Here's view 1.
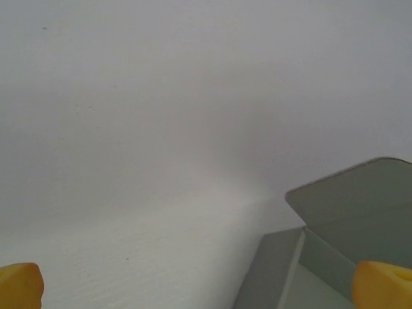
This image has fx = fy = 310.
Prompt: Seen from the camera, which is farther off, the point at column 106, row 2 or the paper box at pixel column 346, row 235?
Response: the point at column 106, row 2

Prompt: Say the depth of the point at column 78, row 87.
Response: 22.4 cm

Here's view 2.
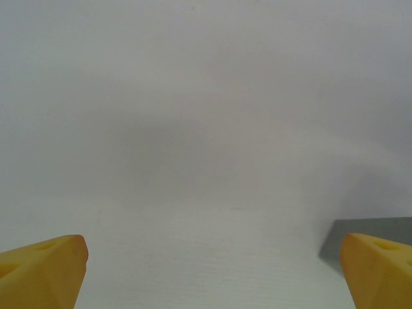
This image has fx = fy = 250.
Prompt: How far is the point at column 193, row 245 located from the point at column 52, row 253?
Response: 14.6 cm

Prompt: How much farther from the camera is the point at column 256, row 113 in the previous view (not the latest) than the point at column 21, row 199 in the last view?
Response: 11.4 cm

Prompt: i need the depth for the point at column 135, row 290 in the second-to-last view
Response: 19.5 cm

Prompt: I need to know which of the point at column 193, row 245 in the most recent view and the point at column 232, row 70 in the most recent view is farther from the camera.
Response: the point at column 232, row 70 in the most recent view

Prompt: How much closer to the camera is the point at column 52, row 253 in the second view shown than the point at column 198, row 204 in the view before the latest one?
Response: 16.3 cm

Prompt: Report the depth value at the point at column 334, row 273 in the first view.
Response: 24.4 cm

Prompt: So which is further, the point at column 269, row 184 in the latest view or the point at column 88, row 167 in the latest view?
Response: the point at column 269, row 184 in the latest view

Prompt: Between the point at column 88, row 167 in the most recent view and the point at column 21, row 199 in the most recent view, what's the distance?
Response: 5.3 cm

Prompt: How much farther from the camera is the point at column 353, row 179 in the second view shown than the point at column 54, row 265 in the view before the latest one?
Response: 8.6 cm

